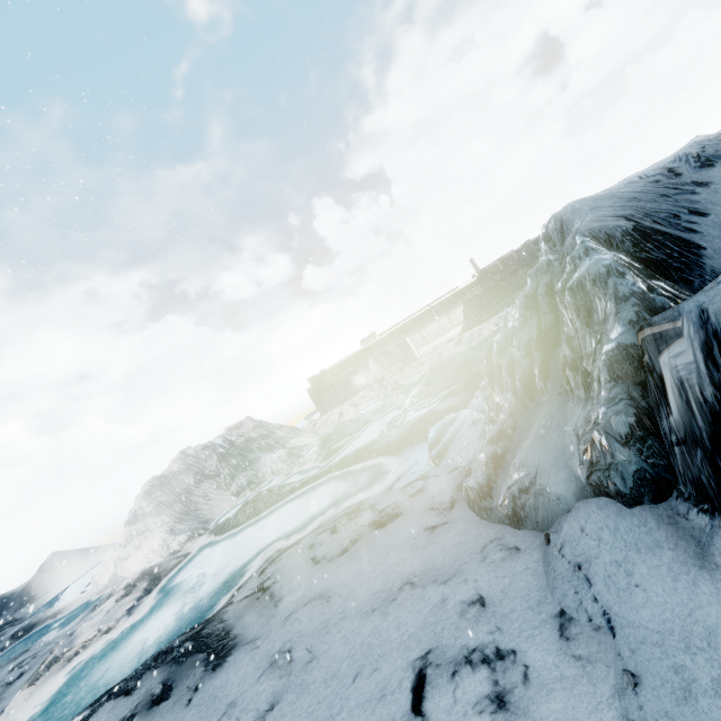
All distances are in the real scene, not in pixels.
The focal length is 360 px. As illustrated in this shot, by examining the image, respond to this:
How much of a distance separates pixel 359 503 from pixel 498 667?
359 inches

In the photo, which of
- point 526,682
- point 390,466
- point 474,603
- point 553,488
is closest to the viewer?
point 526,682

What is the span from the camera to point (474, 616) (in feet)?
19.0

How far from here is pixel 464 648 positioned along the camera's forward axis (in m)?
5.31

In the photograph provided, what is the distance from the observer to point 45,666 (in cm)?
1594

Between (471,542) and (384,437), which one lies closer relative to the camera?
(471,542)

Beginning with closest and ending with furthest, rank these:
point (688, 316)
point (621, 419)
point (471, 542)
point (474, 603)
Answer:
point (688, 316) → point (621, 419) → point (474, 603) → point (471, 542)

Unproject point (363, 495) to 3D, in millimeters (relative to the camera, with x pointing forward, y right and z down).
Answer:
(14625, 114, 5462)

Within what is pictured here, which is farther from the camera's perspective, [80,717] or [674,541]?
[80,717]

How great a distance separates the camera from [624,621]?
437cm

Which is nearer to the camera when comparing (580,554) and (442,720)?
(442,720)

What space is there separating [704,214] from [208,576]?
21218 millimetres

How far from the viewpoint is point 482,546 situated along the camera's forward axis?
24.2 feet

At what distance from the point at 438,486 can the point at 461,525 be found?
2097 millimetres

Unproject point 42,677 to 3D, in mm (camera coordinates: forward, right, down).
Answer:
(15406, -13601, 13553)

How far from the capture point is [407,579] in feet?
25.5

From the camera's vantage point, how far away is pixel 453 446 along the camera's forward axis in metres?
12.6

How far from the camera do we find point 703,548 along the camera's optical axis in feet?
14.1

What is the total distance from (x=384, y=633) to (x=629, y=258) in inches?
314

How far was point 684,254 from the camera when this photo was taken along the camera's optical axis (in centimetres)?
653

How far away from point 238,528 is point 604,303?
21.3 metres

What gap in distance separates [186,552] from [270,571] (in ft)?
45.5

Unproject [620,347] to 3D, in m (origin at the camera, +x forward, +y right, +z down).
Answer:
(5.28, 3.80, -0.19)
